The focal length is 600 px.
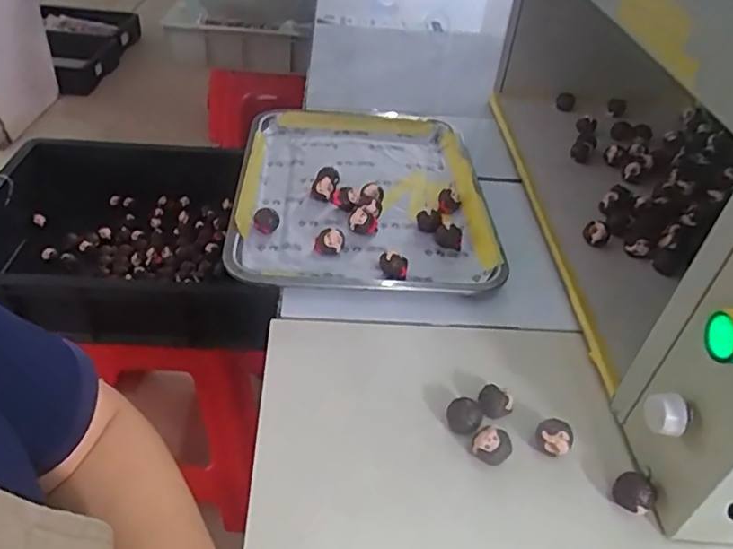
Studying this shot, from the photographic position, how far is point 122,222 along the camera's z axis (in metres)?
1.051

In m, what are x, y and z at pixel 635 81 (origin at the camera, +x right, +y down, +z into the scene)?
(0.342, -0.247, 0.786)

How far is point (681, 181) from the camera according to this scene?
28.09 inches

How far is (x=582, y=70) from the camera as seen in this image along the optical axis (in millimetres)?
826

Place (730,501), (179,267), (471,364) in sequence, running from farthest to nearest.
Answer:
(179,267) → (471,364) → (730,501)

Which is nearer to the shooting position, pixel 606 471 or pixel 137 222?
pixel 606 471

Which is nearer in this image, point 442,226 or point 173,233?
point 442,226

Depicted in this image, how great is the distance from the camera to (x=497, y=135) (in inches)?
32.40

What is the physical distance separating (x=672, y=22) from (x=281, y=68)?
1.502m

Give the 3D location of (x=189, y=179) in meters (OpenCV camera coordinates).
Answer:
(-0.340, -0.182, 1.137)

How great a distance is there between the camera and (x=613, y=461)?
17.01 inches

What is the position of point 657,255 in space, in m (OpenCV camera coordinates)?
(0.288, -0.019, 0.613)

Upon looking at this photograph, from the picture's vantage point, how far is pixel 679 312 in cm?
40.7

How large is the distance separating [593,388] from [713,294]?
136mm

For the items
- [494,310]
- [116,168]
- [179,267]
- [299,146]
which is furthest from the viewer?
[116,168]

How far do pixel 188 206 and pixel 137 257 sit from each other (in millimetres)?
165

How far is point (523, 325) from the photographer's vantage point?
54.2 cm

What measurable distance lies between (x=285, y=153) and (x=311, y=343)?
31.8 centimetres

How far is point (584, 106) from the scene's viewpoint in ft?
3.076

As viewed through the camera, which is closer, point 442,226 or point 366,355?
point 366,355

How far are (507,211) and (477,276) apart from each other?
0.160 meters

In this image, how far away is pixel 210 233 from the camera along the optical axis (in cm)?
105.1

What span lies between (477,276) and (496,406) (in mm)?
153
